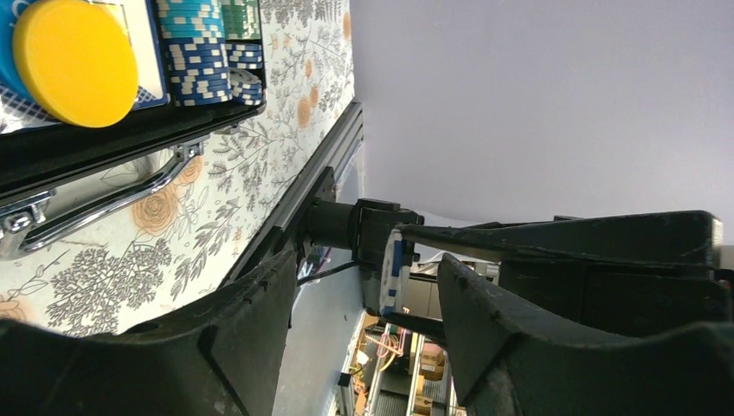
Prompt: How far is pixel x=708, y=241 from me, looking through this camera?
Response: 13.7 cm

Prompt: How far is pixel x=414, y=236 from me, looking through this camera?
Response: 17.2 cm

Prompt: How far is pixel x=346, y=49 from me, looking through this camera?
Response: 61.4 cm

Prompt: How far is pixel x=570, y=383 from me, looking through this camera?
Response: 5.2 cm

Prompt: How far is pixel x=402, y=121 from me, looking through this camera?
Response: 73.6 cm

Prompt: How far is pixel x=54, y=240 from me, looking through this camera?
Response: 17.9 cm

